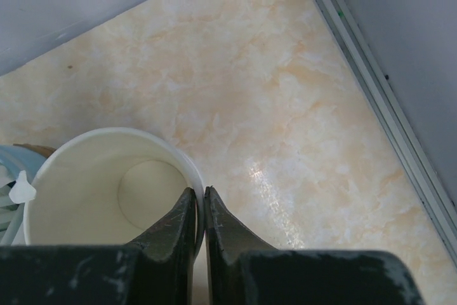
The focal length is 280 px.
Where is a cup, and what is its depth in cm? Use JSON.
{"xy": [112, 181], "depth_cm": 18.3}
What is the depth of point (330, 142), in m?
0.337
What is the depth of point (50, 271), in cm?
3.1
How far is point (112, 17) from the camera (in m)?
0.330
